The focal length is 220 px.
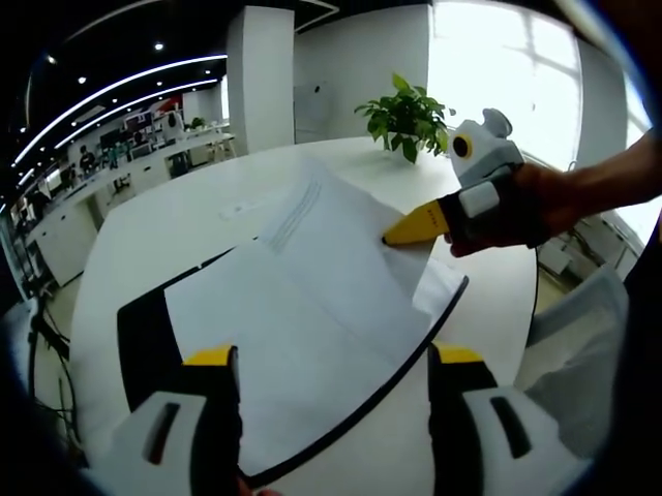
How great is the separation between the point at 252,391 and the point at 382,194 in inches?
19.81

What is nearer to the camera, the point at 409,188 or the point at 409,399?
the point at 409,399

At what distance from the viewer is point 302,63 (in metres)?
2.567

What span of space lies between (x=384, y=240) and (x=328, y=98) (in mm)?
3288

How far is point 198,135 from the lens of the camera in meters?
3.433

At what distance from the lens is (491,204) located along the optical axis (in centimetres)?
13.1

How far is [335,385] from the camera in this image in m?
0.176

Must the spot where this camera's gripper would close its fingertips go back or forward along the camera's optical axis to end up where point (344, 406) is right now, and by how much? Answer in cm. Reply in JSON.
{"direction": "forward", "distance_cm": 4.4}

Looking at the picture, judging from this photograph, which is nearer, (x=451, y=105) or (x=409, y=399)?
(x=409, y=399)

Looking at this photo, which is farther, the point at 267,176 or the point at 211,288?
the point at 267,176

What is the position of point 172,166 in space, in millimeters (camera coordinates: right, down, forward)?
(-3171, -1602, 3197)

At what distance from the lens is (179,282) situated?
28.0 centimetres

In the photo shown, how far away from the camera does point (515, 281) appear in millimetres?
285

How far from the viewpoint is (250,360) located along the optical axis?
19.5 cm

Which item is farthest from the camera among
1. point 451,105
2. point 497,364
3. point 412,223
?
point 451,105

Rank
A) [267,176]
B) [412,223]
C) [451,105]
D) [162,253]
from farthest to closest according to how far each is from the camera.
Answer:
[451,105] > [267,176] > [162,253] > [412,223]

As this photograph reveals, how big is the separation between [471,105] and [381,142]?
1417mm

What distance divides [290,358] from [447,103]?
2.605 meters

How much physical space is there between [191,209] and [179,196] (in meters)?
0.161

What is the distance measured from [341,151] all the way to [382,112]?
0.287 meters

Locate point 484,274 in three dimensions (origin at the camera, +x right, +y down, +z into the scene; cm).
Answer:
(25.7, 4.4, 30.4)

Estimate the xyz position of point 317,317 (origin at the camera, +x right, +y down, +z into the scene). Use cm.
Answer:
(-1.9, 8.0, 24.0)

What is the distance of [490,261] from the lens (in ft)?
1.079

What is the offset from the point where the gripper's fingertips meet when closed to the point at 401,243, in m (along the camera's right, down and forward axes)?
(0.049, -0.062, 0.047)

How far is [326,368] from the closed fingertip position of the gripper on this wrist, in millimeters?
97

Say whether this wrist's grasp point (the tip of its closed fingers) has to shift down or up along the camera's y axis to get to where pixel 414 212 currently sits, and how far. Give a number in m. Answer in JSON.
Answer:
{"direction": "up", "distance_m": 0.085}

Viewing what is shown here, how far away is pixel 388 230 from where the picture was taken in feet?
0.536
